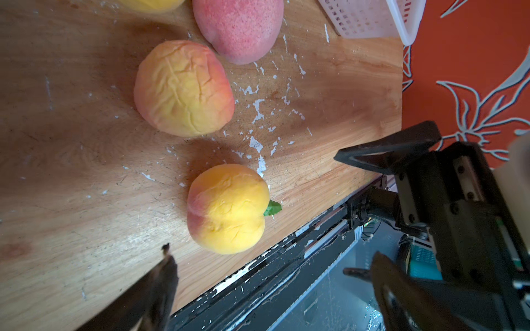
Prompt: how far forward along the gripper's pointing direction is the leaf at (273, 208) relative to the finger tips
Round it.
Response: About 4 in.

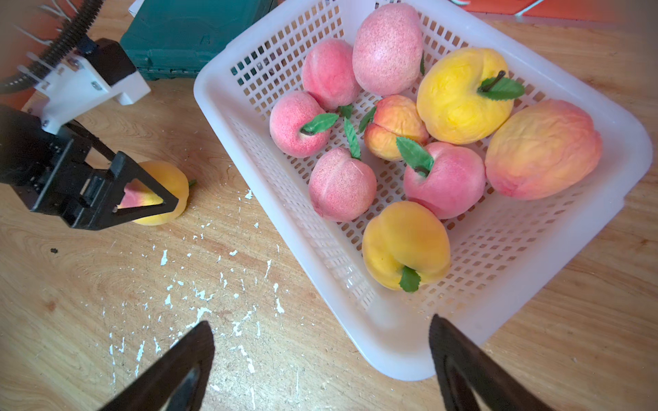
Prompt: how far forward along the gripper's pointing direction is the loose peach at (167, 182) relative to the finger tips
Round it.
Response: About 8 in.

